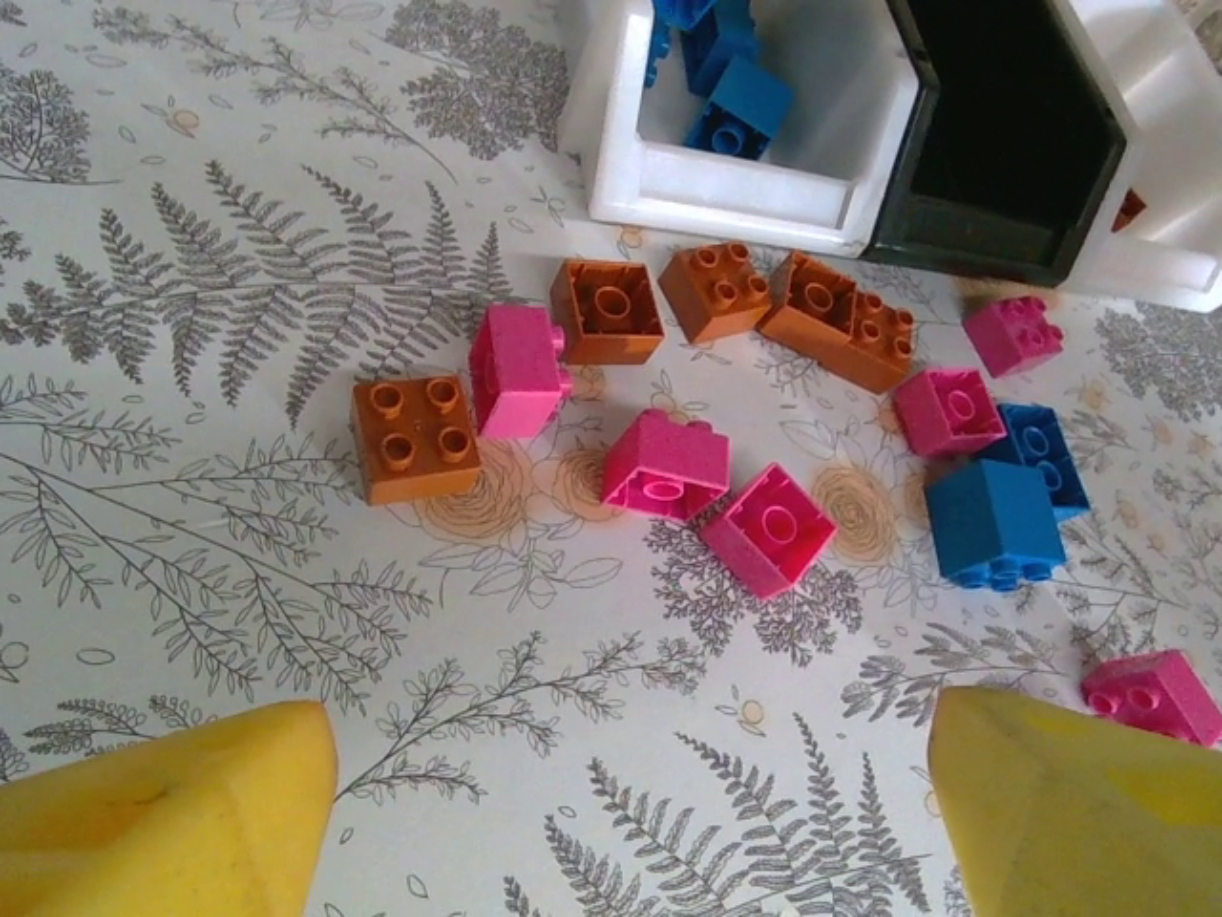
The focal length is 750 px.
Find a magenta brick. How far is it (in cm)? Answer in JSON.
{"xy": [520, 383], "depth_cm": 22.1}
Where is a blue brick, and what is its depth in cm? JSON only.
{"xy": [990, 511], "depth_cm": 27.2}
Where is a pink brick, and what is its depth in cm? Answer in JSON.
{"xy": [770, 533], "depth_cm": 24.5}
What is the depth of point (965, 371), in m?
0.308
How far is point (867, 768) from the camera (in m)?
0.245
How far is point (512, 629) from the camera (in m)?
0.222
